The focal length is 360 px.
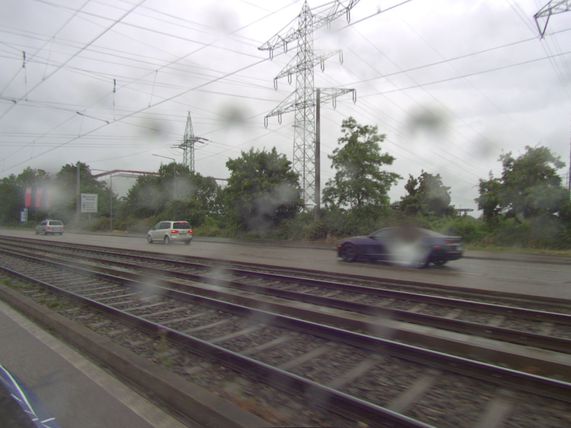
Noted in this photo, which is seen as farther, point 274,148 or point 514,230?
point 274,148

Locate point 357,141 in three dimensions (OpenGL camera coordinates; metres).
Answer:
(5.48, 5.42, -27.06)

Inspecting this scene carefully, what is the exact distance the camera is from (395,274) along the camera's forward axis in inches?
412

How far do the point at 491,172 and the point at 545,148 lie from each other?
2797mm

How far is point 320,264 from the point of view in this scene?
1337 cm

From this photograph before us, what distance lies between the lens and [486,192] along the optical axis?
2039cm

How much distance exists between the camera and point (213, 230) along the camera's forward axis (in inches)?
1472

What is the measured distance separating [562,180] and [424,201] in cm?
1708

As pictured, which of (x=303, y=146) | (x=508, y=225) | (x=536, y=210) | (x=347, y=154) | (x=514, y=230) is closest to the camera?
(x=536, y=210)

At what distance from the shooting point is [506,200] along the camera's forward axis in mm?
18738

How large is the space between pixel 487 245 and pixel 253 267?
7.21 m

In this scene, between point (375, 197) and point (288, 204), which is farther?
point (288, 204)

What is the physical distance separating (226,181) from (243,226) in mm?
4337

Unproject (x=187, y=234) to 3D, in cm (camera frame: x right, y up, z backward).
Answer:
(-651, -134, -2404)

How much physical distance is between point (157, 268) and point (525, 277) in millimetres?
12126

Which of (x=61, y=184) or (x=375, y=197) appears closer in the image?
(x=375, y=197)

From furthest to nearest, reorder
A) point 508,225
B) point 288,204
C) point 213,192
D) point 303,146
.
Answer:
point 213,192 → point 303,146 → point 288,204 → point 508,225

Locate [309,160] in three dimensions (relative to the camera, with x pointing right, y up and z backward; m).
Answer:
(3.47, 7.43, -50.47)

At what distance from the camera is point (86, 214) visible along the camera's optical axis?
5911 centimetres

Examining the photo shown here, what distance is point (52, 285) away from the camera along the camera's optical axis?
960 centimetres

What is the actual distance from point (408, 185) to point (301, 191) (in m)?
13.0

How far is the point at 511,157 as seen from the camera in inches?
771

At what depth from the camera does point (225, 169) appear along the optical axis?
31691 mm
